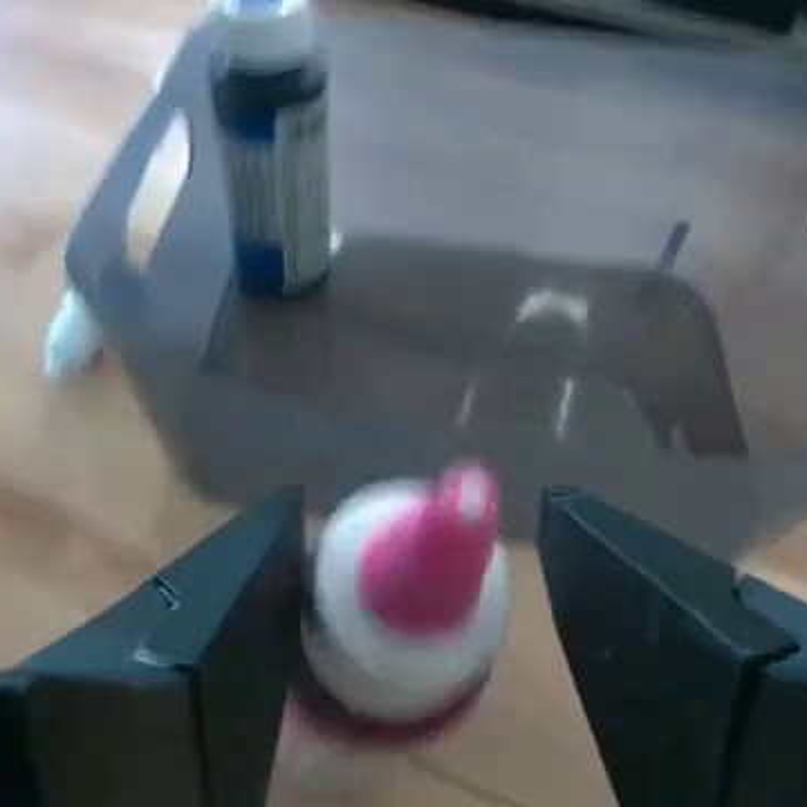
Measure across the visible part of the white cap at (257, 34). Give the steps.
Physical size: about 2.7 cm
Endpoints: (220, 34), (314, 34)
Size in pixels = 314 - 220 = 94 px
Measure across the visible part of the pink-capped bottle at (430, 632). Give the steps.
Physical size: about 2.5 cm
Endpoints: (310, 612), (500, 644)
Size in pixels = sqrt((500 - 310)^2 + (644 - 612)^2) = 193 px
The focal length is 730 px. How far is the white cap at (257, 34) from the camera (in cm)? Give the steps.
Depth = focal length * physical size / size in pixels = 730 * 2.7 / 94 = 21.0 cm
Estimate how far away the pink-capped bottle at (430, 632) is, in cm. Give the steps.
Depth = focal length * physical size / size in pixels = 730 * 2.5 / 193 = 9.5 cm
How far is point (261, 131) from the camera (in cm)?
22.4
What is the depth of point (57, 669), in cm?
5.8
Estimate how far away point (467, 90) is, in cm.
35.4
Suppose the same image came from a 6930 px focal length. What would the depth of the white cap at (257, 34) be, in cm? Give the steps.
Depth = focal length * physical size / size in pixels = 6930 * 2.7 / 94 = 199.1 cm
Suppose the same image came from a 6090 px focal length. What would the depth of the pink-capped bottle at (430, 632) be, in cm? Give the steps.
Depth = focal length * physical size / size in pixels = 6090 * 2.5 / 193 = 78.9 cm
